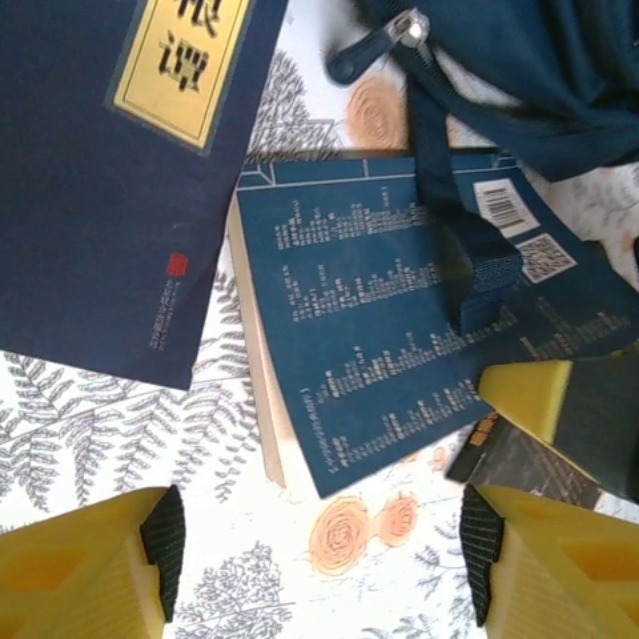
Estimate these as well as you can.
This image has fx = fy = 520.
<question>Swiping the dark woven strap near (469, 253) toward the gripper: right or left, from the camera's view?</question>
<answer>left</answer>
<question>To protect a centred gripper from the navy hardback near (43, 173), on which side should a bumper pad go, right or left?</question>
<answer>left</answer>
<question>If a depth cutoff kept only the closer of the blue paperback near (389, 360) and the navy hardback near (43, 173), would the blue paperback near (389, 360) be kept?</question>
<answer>no</answer>
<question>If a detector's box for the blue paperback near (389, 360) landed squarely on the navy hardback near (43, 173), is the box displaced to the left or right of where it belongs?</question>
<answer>left</answer>
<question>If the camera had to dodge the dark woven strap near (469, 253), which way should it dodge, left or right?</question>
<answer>left</answer>
